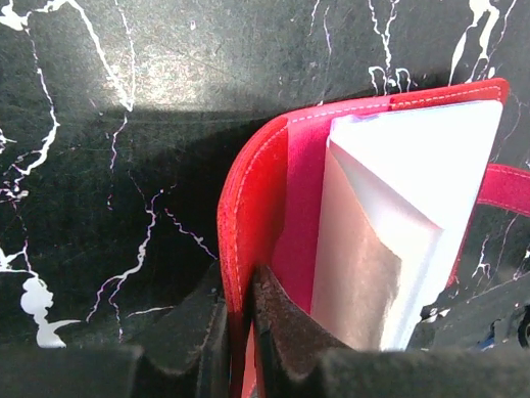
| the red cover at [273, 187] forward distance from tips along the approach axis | 0.5 inches |
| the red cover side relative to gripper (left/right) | right |
